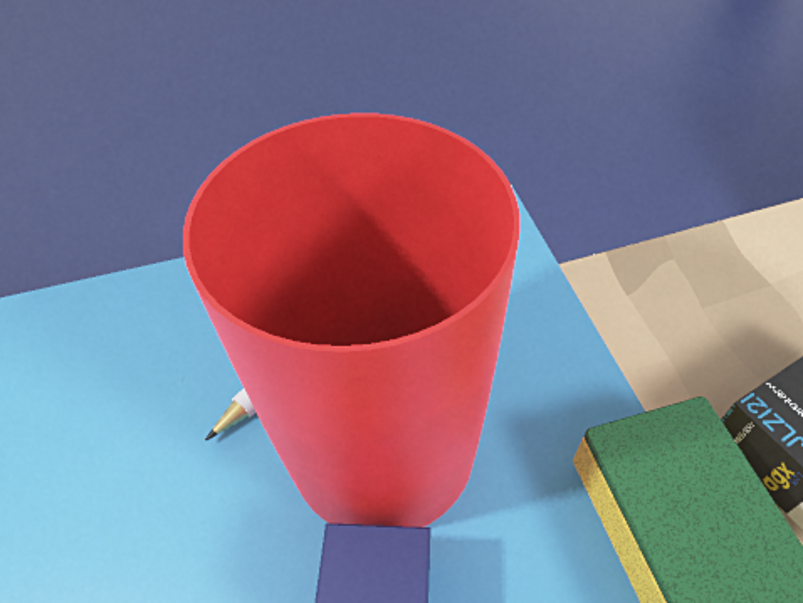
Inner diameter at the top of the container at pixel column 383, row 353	0.108 metres
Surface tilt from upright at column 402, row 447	1°
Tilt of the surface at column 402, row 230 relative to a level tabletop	89°
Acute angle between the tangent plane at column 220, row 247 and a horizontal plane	90°
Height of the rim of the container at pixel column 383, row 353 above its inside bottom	0.171 metres
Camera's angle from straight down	39°
